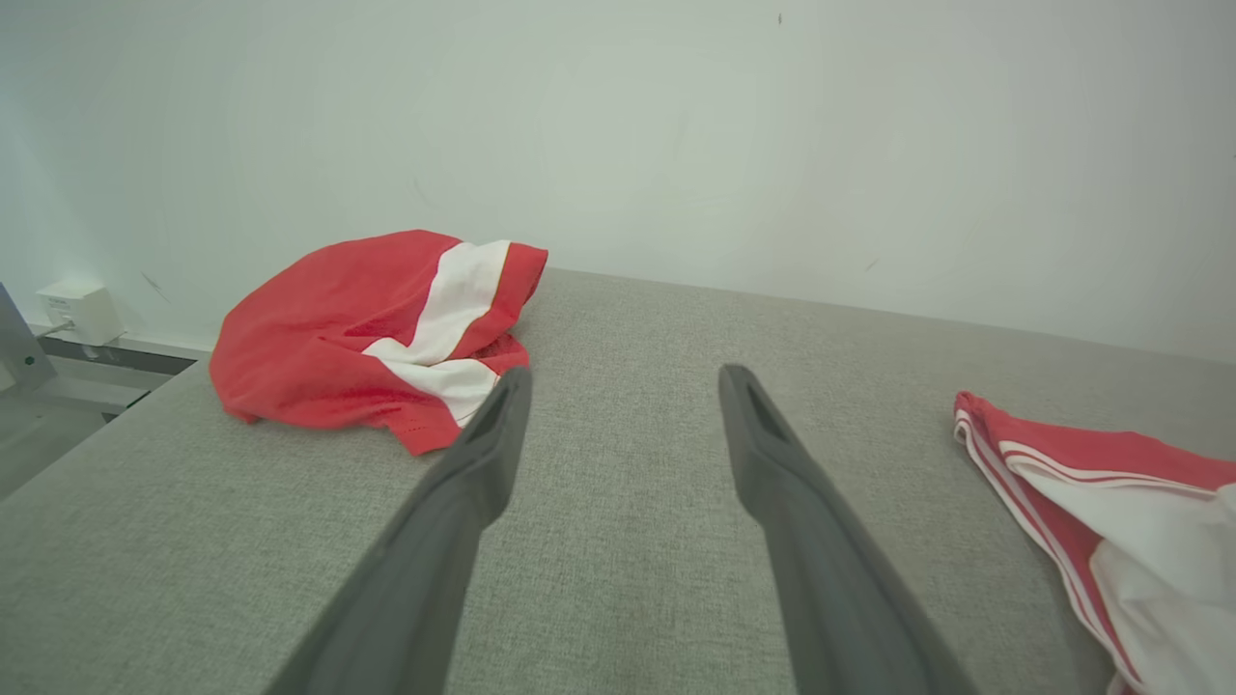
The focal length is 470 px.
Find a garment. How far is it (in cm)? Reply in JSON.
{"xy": [367, 341], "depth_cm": 24.8}
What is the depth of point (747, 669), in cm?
16.9
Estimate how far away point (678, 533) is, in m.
0.209
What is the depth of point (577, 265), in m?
0.617
